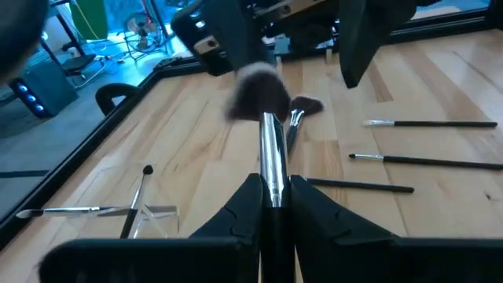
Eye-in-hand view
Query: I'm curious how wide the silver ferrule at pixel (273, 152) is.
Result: Approximately 1.1 cm
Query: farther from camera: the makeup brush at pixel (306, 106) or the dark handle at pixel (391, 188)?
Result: The makeup brush
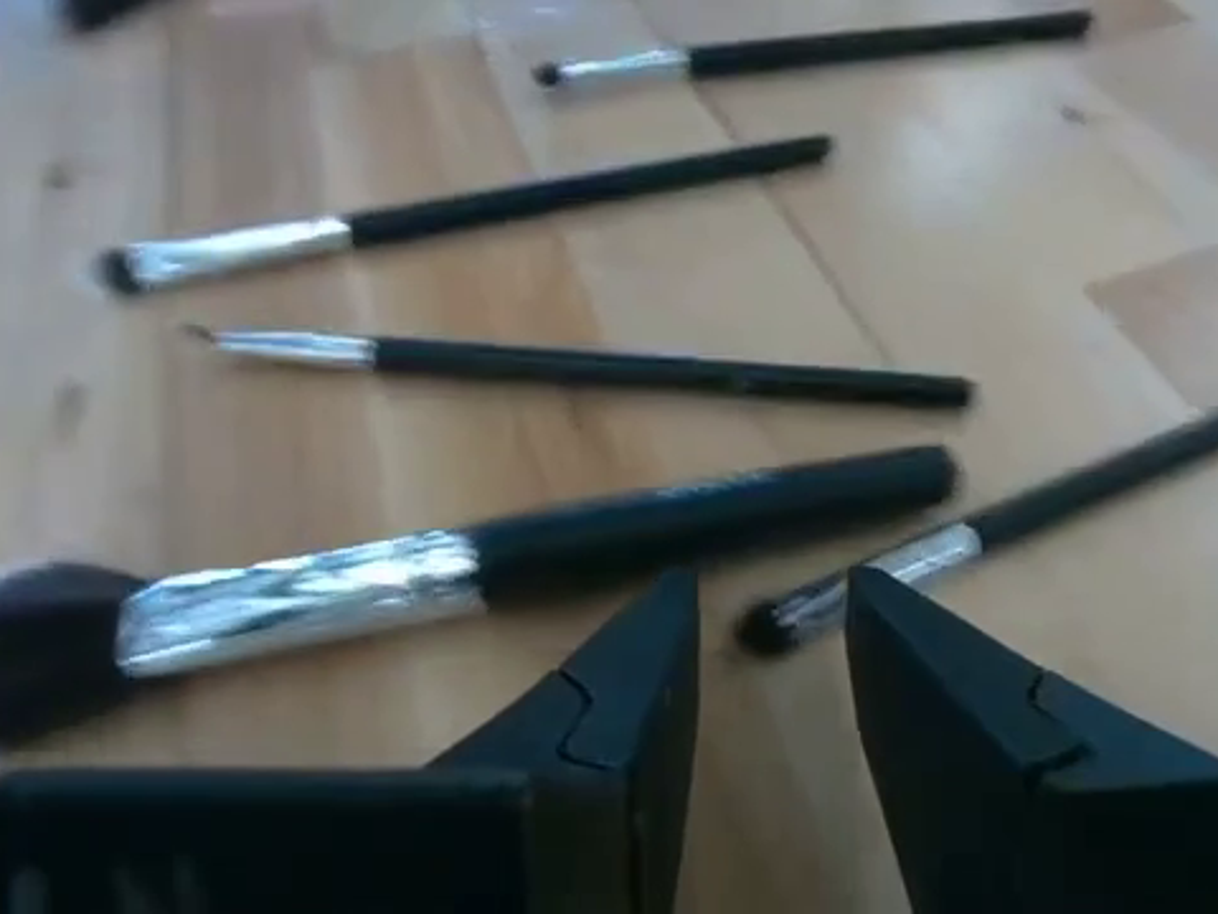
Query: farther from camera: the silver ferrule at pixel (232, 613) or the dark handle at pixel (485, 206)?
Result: The dark handle
